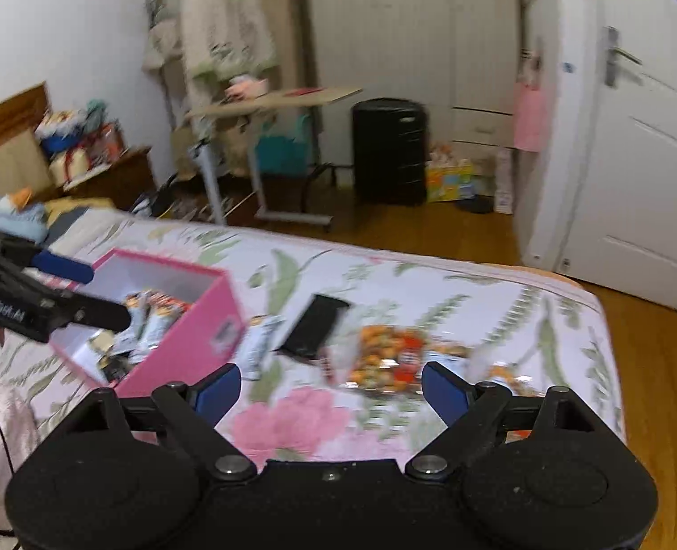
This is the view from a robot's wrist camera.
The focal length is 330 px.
How far does the camera sit from the spot at pixel (361, 287)? Give it in feet. Tell me briefly. -> Maybe 1.7 ft.
How far is the spot at pixel (302, 58) from me, looking through this camera? Give it in feet. Tell me briefly. -> Roughly 5.1 ft from the viewpoint.
What depth would a depth sensor at the camera report for the spot at pixel (367, 74)? Give it in feet. Tell me briefly. -> Looks like 4.9 ft.
Which of the spot at pixel (304, 79) and the spot at pixel (242, 95) is at the greater distance from the camera? Answer in a sentence. -> The spot at pixel (304, 79) lies farther out.
Say the depth of the spot at pixel (362, 227). Give it in feet. Tell me briefly. -> Around 5.1 ft.
